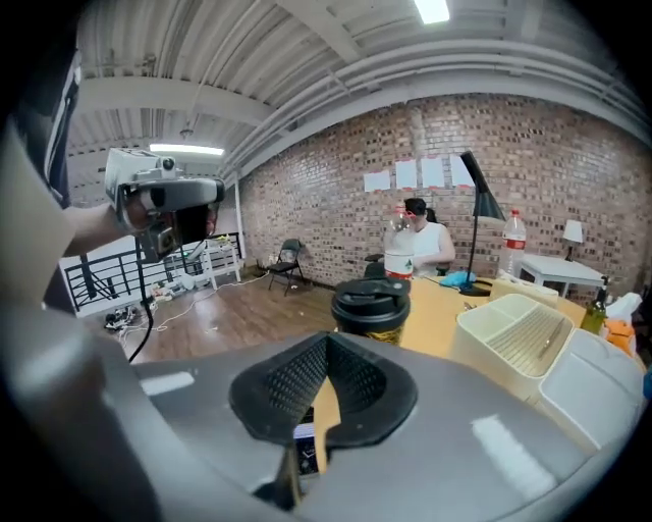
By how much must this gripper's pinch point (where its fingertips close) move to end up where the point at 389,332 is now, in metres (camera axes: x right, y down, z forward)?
(0.065, 0.021, 0.027)

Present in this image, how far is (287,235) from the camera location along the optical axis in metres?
2.628

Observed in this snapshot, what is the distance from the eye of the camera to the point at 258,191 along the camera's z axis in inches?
114.31

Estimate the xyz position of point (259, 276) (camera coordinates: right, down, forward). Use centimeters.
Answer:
(-143.3, 42.5, 300.2)

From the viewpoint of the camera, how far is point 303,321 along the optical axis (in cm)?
155.7

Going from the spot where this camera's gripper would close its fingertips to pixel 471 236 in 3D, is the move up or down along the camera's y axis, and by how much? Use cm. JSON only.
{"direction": "up", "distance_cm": 23.9}

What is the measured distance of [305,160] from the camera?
2044mm

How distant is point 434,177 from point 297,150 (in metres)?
1.938

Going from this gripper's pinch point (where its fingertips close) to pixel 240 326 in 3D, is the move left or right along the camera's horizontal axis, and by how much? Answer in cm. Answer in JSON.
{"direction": "left", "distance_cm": 94.0}

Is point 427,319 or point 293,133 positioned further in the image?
point 293,133

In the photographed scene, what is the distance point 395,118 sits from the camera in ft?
4.065

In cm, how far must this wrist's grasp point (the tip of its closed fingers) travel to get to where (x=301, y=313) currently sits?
174.8

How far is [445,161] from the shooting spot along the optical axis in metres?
1.098

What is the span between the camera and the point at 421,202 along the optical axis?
1.033 metres

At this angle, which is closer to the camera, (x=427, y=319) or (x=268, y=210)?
(x=427, y=319)

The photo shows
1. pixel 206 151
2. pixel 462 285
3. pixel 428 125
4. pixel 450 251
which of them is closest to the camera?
pixel 462 285

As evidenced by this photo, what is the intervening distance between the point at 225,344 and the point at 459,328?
168.5 cm

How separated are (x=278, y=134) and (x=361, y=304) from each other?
2973 millimetres

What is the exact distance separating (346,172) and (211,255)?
10.045 feet

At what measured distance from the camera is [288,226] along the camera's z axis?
8.394ft

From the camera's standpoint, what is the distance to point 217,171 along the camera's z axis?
314.8 cm

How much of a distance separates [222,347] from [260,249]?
2.467m

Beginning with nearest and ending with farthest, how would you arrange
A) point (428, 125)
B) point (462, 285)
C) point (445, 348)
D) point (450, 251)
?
point (445, 348), point (462, 285), point (450, 251), point (428, 125)

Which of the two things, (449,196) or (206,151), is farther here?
(206,151)

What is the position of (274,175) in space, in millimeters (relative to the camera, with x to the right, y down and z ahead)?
(-977, -1451, 2511)

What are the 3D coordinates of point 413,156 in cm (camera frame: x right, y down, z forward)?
(83.9, -99.3, 126.2)

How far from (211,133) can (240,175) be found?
4.261 feet
